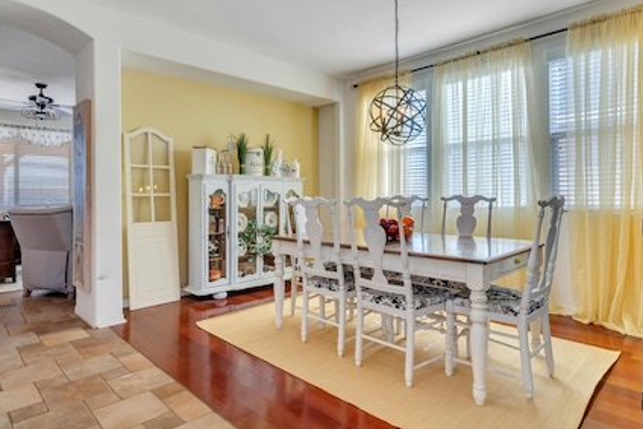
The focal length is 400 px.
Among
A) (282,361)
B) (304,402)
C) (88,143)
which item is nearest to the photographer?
(304,402)

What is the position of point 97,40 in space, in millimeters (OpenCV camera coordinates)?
(-1834, -1436, 3237)

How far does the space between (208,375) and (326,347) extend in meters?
0.83

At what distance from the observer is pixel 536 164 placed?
3.59m

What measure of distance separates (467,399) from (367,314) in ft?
5.01

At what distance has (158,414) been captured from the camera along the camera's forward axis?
2.08m

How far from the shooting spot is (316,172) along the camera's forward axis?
5.74m

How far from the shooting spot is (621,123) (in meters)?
3.13

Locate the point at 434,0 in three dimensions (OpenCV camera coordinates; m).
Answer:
(0.90, -1.72, 3.14)

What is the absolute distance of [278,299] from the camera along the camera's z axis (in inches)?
130

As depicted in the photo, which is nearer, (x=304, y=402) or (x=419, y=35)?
(x=304, y=402)

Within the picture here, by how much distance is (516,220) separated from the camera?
3727mm

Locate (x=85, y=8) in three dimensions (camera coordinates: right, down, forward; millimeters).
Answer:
(-1900, -1668, 3167)

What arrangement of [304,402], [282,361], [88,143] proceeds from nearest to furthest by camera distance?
[304,402], [282,361], [88,143]

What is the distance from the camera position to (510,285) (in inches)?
154

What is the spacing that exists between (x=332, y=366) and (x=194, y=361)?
0.91 meters

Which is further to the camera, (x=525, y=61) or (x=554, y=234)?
(x=525, y=61)

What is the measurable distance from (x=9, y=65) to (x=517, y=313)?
5992mm

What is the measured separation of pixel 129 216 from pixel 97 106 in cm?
113

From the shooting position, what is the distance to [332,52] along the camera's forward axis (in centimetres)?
431

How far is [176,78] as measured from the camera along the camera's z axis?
14.1 feet

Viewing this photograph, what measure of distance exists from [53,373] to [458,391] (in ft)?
7.90

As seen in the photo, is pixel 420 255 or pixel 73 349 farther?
pixel 73 349
